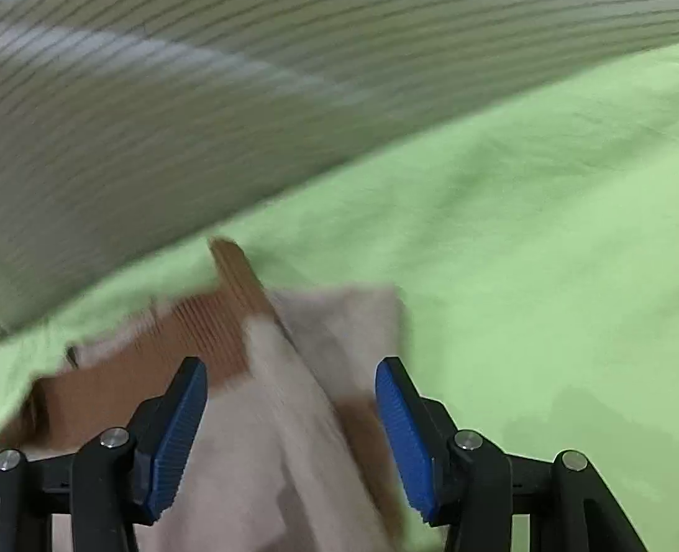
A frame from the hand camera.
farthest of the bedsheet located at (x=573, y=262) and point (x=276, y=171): Point (x=276, y=171).
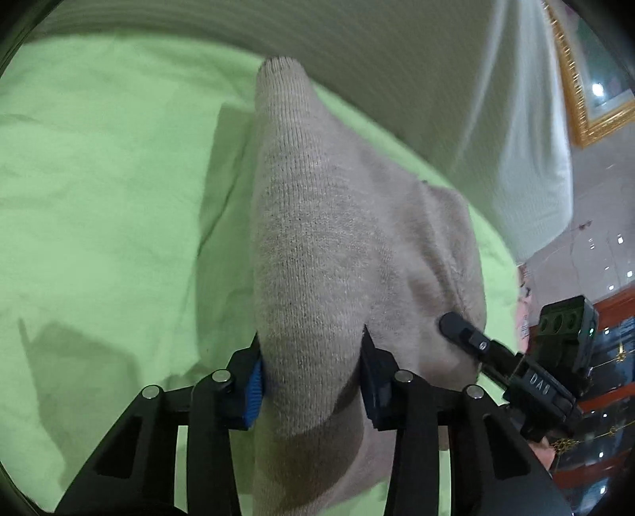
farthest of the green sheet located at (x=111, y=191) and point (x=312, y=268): The green sheet located at (x=111, y=191).
